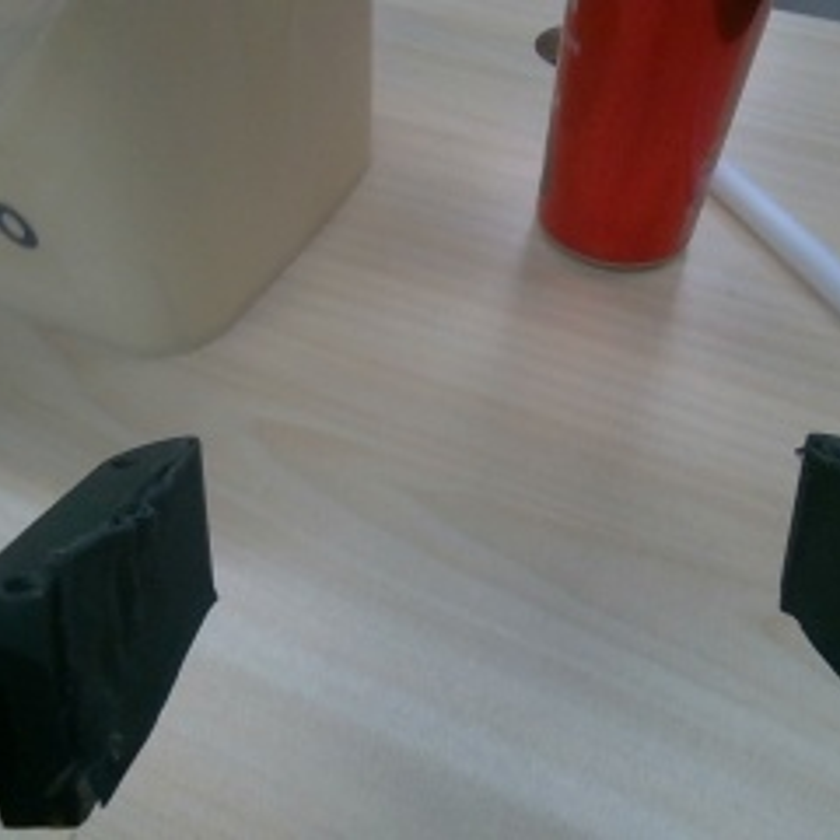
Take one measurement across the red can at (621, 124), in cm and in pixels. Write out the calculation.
True size ≈ 5.1 cm
Edge pixels: (554, 115), (721, 138)
Apparent size = sqrt((721 - 554)^2 + (138 - 115)^2) = 169 px
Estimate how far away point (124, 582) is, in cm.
7.4
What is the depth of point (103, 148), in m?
0.18
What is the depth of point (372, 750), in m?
0.17
